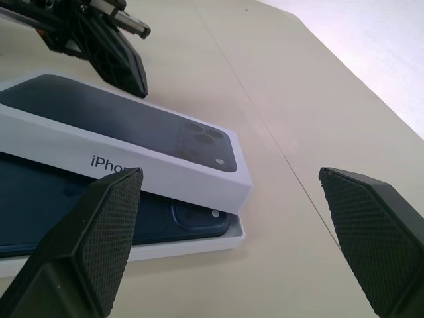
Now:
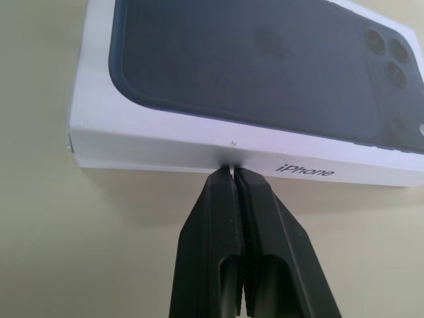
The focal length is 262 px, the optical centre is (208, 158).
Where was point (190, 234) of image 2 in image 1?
on the gripper
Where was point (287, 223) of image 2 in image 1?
on the gripper
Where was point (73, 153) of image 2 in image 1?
out of view
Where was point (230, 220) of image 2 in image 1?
on the gripper
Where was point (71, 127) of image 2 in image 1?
out of view
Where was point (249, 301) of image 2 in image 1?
on the gripper
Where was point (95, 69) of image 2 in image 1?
out of view
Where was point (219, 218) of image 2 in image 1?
on the gripper
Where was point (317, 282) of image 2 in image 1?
on the gripper
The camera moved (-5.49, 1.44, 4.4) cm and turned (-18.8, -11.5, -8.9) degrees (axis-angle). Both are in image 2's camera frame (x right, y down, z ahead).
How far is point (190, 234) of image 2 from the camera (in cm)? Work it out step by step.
Match in image 1: it moves with the camera, so can't triangulate
Depth by eye ≈ 6.5 cm
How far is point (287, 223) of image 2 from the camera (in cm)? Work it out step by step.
Match in image 1: it moves with the camera, so can't triangulate
Depth by eye ≈ 6.7 cm
